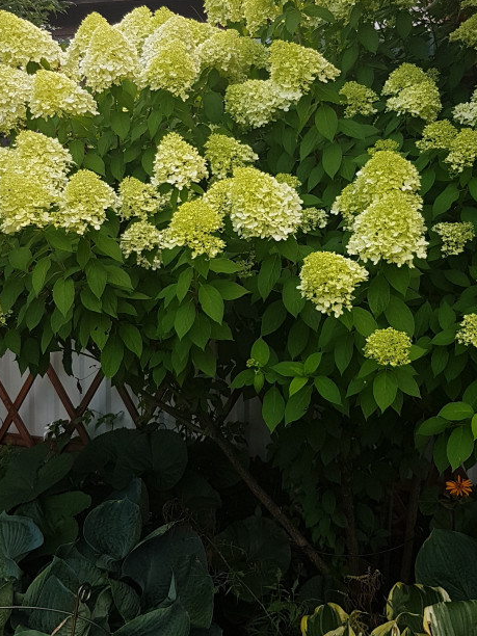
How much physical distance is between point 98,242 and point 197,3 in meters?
4.64

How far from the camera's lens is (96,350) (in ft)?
7.46

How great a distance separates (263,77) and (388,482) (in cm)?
140

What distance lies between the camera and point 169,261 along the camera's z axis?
1.59m

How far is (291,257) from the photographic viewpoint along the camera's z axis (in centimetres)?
157

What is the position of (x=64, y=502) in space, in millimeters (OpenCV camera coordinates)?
(-545, 574, 2465)

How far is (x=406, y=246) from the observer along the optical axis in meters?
1.45

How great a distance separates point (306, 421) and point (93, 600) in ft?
2.52

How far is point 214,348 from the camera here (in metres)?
2.09

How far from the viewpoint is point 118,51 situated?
1714 millimetres

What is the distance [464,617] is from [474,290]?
0.74 m

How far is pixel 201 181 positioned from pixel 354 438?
948mm

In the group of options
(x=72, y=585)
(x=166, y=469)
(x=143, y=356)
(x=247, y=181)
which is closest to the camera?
(x=247, y=181)

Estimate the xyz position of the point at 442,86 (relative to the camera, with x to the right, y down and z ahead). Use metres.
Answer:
(0.60, -0.68, 2.09)

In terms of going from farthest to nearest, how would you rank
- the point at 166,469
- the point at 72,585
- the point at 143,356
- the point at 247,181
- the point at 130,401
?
the point at 130,401
the point at 166,469
the point at 72,585
the point at 143,356
the point at 247,181

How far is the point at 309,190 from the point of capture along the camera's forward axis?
5.84ft

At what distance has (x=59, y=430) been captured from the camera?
377 cm

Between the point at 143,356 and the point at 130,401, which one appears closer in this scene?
the point at 143,356

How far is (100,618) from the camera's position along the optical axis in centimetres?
213

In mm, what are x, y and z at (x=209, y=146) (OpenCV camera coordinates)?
(-70, -412, 1743)

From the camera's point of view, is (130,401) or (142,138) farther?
(130,401)

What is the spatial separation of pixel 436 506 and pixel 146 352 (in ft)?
4.12

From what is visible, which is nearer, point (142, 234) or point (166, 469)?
point (142, 234)
